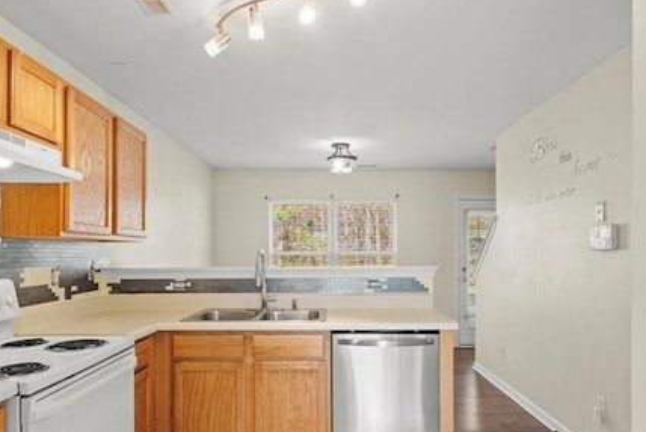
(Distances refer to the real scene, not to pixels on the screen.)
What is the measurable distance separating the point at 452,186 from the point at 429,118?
2.90 metres

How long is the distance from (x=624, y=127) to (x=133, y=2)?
8.45 ft

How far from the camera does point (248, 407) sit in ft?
9.19

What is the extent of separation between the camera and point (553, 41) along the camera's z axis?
9.13ft

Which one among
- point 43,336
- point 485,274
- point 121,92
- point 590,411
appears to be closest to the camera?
point 43,336

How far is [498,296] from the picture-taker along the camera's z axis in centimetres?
478

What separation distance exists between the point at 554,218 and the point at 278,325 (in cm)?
215

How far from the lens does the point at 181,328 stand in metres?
2.83

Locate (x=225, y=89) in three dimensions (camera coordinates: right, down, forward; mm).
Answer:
(-671, -863, 3624)

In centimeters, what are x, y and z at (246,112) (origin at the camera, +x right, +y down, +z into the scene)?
(-61, -83, 422)

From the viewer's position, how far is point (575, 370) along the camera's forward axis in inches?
128

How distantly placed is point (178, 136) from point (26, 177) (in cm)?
284

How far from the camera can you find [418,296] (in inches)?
133

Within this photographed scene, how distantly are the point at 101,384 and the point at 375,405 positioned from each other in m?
1.44

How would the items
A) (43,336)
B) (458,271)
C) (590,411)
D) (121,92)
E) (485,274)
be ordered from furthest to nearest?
(458,271), (485,274), (121,92), (590,411), (43,336)

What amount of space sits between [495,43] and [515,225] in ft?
6.69

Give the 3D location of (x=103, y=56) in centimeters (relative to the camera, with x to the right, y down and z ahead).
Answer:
(-126, -91, 303)

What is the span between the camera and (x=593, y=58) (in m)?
3.02

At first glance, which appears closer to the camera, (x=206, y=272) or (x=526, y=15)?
(x=526, y=15)

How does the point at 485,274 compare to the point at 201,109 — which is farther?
the point at 485,274

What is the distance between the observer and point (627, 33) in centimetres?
266

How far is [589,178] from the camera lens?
317 centimetres

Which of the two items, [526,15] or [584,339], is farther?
[584,339]
